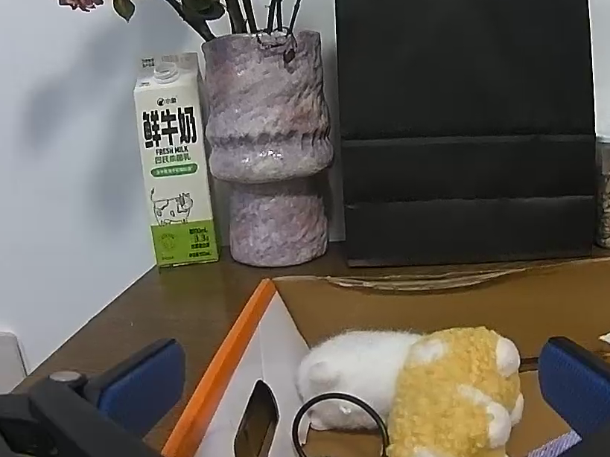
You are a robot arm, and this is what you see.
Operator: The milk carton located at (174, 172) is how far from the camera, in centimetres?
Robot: I'd say 58.1 cm.
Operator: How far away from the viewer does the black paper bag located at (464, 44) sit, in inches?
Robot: It's about 20.5 in away.
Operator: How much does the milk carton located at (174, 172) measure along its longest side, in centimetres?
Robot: It's 23.3 cm long.
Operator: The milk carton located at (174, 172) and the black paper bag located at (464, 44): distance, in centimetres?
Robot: Somewhere around 33.1 cm.
